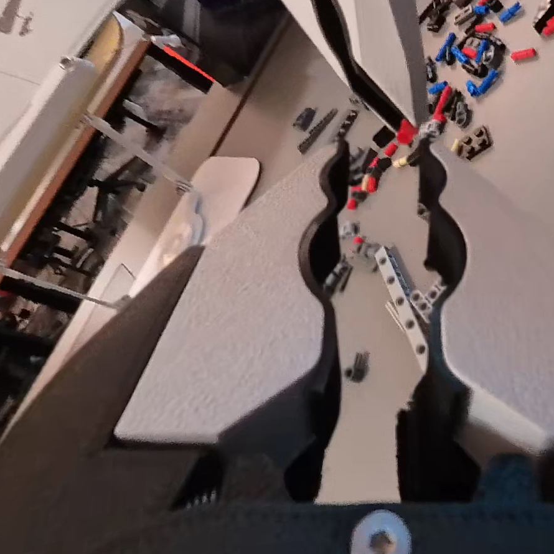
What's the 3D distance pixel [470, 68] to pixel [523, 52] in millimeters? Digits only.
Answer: 38
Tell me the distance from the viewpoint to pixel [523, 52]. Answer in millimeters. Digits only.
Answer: 254
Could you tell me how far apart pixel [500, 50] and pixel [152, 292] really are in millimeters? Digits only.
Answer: 281
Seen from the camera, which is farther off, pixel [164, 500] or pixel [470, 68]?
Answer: pixel [470, 68]
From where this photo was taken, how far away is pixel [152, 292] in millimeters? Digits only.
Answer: 92
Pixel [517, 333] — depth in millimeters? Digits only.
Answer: 72
